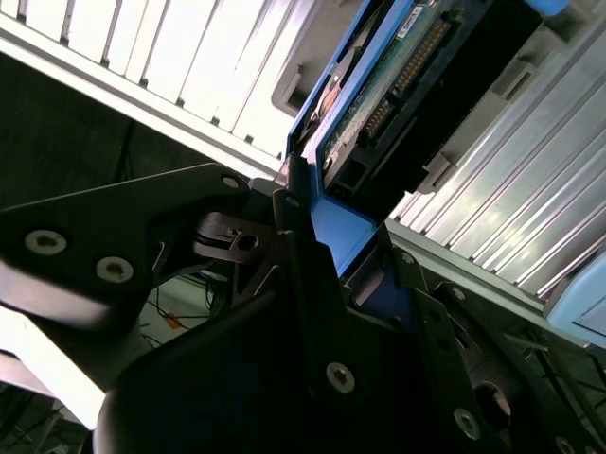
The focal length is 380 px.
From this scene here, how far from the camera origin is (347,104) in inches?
5.80

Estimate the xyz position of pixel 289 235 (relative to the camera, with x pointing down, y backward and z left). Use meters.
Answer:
(0.003, -0.095, 0.003)

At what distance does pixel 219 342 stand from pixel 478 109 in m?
0.390

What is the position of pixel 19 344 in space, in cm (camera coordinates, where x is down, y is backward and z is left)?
(2.3, -7.1, 5.4)

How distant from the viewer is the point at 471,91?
0.108 m

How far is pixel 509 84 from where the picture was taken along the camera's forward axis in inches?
13.56

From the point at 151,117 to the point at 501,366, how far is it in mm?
397

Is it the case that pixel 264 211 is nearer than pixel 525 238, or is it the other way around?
pixel 264 211

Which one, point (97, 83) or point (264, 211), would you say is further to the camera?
point (97, 83)

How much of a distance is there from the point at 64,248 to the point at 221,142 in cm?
35.8

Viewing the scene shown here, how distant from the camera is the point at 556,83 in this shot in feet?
1.209

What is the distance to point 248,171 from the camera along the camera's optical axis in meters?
0.426

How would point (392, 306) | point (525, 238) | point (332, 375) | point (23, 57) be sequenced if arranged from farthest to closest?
point (525, 238)
point (23, 57)
point (392, 306)
point (332, 375)

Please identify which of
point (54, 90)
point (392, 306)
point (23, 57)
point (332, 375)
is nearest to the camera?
point (332, 375)

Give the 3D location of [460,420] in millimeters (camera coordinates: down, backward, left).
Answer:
(37, -70, -30)

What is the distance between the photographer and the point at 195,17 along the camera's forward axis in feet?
1.139

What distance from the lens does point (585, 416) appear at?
61.40 inches

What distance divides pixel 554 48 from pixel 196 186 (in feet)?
1.272

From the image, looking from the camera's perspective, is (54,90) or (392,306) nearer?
(392,306)

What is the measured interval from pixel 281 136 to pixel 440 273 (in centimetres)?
27.6

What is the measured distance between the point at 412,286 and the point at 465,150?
33.6 cm

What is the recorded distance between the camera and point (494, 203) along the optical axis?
43.9 cm

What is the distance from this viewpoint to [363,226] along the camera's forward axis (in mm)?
130
